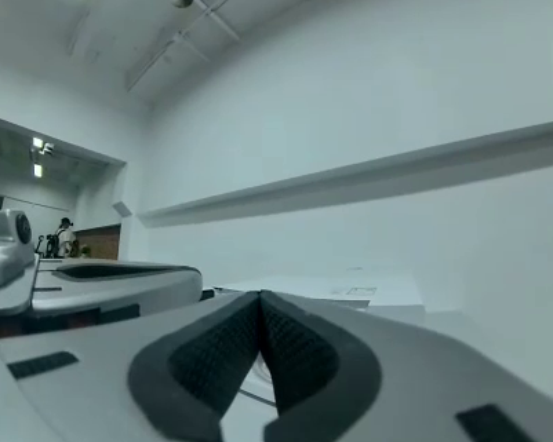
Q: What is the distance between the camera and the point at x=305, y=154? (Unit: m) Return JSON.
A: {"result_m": 1.05}
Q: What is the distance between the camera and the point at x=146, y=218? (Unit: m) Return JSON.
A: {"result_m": 2.12}
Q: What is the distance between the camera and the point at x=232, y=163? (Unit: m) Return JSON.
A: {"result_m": 1.32}
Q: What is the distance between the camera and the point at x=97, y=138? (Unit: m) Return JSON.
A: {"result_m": 1.72}
